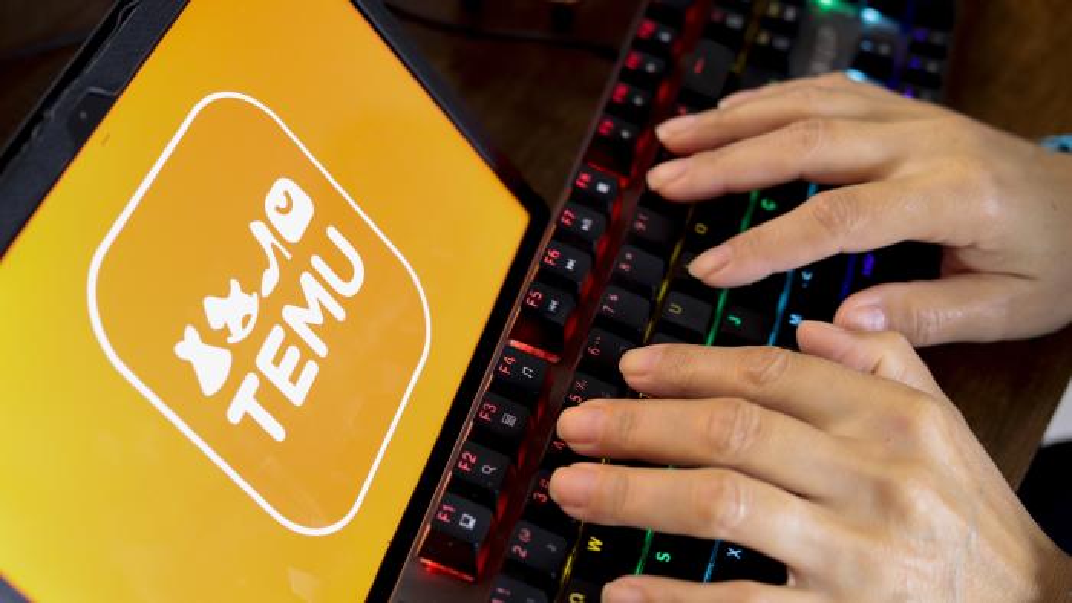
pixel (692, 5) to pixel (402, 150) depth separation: 9.3 centimeters
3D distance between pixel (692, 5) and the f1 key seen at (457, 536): 24.4 centimeters
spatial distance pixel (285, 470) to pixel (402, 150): 11.6 centimeters
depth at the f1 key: 42.2 centimeters
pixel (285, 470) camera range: 40.4 centimeters
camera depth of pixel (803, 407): 44.6 centimeters
